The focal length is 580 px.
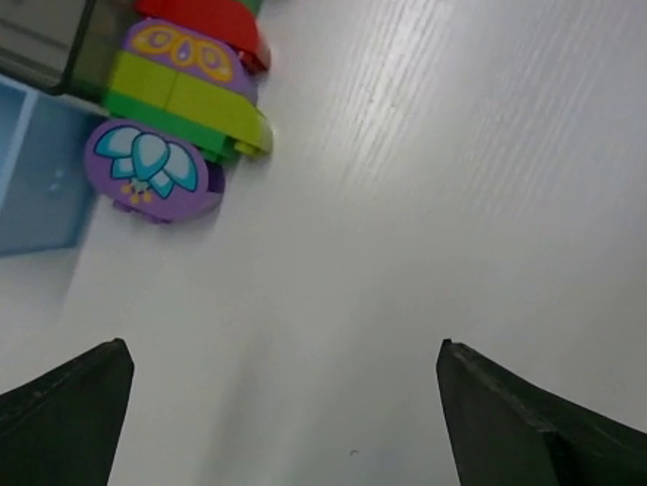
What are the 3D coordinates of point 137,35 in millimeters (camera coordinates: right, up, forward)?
(-86, 95, 269)

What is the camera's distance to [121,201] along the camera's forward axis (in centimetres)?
27.3

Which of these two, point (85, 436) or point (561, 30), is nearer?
point (85, 436)

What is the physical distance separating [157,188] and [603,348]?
0.229 m

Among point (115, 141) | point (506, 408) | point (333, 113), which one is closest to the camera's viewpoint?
point (506, 408)

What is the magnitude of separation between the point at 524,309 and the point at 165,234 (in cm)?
18.8

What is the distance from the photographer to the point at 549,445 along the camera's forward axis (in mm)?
83

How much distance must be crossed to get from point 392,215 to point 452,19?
0.318 ft

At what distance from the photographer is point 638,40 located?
0.904ft

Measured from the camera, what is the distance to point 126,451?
1.017 feet

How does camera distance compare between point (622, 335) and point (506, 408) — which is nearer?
point (506, 408)

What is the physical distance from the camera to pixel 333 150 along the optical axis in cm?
29.2

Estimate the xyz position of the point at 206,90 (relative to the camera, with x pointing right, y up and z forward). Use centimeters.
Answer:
(-5.4, 6.9, 26.6)

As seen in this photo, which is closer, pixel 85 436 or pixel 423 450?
pixel 85 436

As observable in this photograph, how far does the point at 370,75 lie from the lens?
289mm

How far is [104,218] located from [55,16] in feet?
0.353

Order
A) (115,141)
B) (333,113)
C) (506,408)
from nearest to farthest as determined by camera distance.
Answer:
(506,408)
(115,141)
(333,113)

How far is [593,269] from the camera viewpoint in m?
0.281

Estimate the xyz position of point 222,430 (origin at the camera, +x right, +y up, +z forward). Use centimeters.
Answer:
(-5.5, -10.2, 30.4)

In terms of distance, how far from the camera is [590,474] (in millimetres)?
71

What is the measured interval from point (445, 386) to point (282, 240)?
0.546 feet

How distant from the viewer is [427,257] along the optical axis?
0.949 feet

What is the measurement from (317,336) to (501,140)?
5.24 inches
